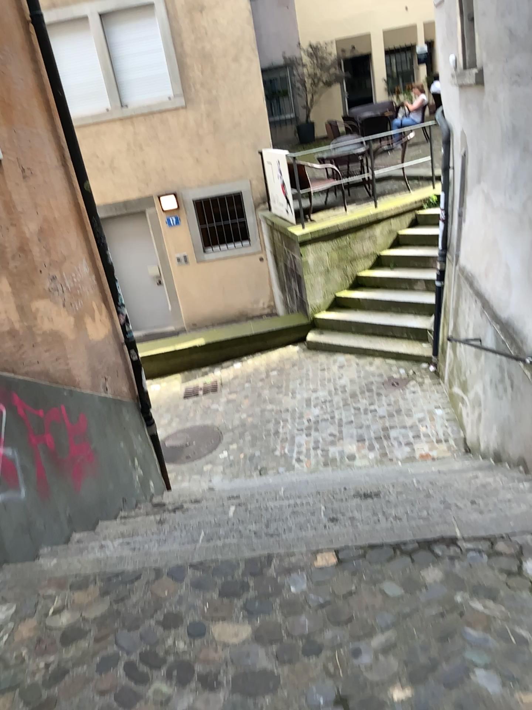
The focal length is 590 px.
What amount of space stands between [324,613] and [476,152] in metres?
3.55

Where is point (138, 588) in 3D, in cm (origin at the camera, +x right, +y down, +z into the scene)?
(-47, 90, 220)

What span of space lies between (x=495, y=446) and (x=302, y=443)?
1.52 metres

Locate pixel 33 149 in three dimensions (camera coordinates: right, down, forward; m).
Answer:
(-1.33, -1.13, 3.38)

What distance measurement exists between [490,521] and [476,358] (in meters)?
2.16

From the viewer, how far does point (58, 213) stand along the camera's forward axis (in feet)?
12.0

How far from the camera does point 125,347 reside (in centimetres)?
462

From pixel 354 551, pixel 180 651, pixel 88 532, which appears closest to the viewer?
pixel 180 651

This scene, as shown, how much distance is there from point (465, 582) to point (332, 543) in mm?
501

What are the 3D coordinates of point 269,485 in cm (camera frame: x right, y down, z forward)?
(3, 87, 370)

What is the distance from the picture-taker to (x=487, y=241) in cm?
428

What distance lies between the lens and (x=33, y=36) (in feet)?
11.3

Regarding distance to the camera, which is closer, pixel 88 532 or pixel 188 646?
pixel 188 646

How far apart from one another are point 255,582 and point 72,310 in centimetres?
219

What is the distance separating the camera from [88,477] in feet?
11.3

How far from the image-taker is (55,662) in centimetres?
193

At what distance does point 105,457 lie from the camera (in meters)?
3.77

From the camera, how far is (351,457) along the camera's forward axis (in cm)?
455

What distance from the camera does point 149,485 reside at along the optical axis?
4574 millimetres

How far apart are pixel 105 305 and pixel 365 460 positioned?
7.40 ft

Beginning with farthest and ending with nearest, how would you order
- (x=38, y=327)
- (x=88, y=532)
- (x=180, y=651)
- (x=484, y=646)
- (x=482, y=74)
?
(x=482, y=74)
(x=38, y=327)
(x=88, y=532)
(x=180, y=651)
(x=484, y=646)

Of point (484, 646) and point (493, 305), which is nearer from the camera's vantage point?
point (484, 646)
